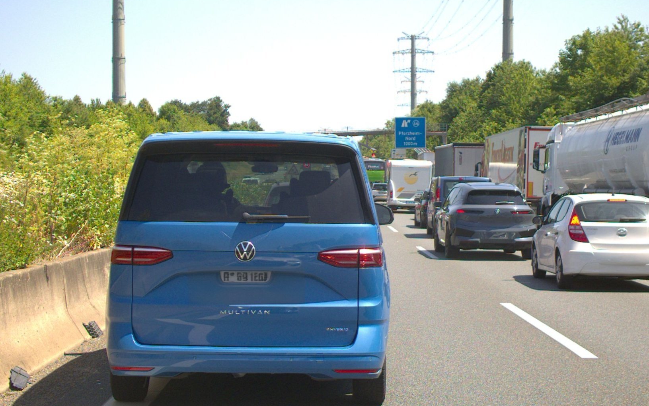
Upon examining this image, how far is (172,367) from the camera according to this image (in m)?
8.50

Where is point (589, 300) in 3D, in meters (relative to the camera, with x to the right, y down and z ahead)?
(3.68, 1.35, 18.91)

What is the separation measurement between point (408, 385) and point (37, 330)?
3068 mm

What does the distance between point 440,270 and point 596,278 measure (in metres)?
5.05

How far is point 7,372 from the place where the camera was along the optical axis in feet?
32.3

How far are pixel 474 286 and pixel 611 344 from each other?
311 inches

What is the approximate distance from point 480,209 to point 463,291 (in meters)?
9.19

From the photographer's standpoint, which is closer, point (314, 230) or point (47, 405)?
point (314, 230)

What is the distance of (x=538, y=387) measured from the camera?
34.7ft

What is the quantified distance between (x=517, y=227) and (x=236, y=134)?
20.5 meters

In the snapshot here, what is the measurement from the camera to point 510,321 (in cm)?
1585

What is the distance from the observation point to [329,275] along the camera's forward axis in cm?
856

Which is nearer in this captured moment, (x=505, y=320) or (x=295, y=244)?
(x=295, y=244)

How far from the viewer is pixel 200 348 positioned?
8544 millimetres

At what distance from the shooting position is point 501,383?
1083 cm

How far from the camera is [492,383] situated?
422 inches

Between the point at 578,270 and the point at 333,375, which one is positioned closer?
the point at 333,375

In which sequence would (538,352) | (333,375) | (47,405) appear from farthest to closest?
(538,352) → (47,405) → (333,375)

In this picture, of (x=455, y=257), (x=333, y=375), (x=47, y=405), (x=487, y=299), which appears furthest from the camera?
(x=455, y=257)

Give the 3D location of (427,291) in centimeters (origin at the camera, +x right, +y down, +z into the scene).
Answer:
(155, 130, 2033)

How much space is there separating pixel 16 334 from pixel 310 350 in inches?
117

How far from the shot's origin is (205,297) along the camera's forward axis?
8.60m

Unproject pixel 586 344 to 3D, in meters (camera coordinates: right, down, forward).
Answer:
(2.59, 1.39, 13.48)
